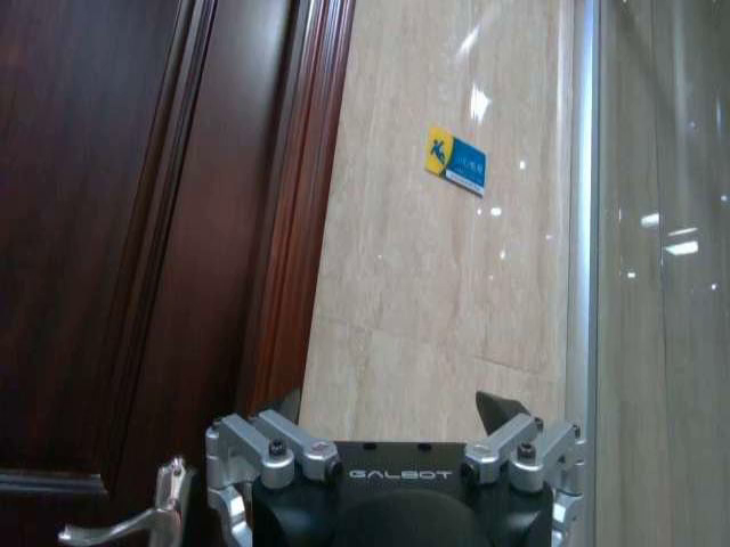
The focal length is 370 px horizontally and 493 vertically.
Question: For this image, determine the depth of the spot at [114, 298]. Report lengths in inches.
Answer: Around 19.0 inches.

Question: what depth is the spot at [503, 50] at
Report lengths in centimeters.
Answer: Somewhere near 70.0 centimeters.

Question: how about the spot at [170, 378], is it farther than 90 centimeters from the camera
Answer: No.

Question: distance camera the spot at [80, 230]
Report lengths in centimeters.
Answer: It's roughly 47.4 centimeters from the lens.

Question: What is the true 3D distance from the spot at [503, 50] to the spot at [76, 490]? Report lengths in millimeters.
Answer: Straight line: 841 millimeters.

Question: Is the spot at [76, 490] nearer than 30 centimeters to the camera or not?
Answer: No.

